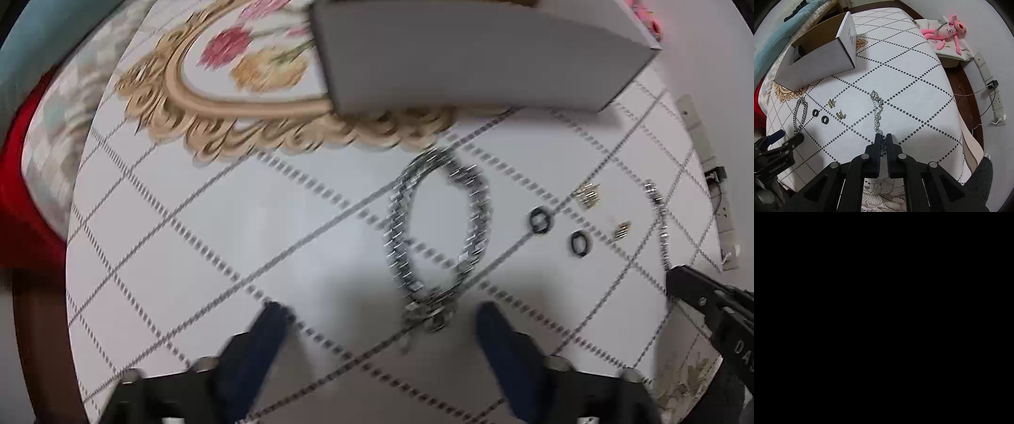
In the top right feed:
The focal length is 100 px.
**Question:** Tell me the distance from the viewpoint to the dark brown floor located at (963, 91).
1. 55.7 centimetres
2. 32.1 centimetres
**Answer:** 1.

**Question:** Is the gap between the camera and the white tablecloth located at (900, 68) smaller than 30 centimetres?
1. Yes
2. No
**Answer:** 1.

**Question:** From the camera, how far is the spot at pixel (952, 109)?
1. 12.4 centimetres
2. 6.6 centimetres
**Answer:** 1.

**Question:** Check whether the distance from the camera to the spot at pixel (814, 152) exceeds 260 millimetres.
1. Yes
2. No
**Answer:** 2.

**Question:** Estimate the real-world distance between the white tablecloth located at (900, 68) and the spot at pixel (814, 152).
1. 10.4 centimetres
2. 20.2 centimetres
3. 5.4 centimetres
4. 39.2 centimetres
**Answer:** 2.

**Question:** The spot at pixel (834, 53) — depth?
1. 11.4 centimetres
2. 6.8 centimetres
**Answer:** 1.

